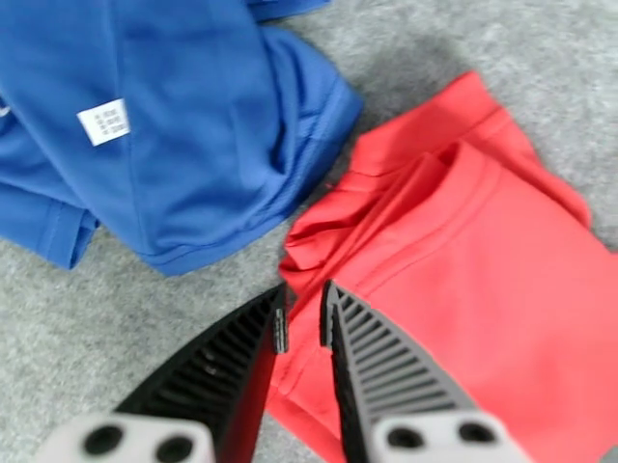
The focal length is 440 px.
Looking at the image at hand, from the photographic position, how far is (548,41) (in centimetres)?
18.1

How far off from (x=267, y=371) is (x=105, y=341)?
4.76 inches

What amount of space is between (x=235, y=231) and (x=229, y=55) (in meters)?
0.07

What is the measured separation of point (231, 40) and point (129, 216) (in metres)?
0.08

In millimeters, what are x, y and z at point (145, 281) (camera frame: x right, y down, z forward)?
(-71, 24, 199)

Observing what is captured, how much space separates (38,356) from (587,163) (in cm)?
26.2

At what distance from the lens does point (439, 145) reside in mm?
178

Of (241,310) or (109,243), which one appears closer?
(241,310)

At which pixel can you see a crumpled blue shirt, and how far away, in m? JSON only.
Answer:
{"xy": [163, 124], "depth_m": 0.169}

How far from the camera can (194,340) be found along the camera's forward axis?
0.10 meters

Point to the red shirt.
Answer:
[464,260]

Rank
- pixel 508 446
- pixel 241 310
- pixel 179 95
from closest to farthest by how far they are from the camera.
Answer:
1. pixel 508 446
2. pixel 241 310
3. pixel 179 95

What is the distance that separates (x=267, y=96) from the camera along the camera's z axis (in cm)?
17.2

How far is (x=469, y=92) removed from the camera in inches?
6.95

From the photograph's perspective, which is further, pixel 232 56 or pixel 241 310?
pixel 232 56

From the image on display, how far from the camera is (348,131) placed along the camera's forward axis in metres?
0.18

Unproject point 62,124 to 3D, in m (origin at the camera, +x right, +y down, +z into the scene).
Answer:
(-0.089, -0.038, 0.164)

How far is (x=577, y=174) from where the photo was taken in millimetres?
192

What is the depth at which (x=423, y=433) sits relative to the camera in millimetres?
74
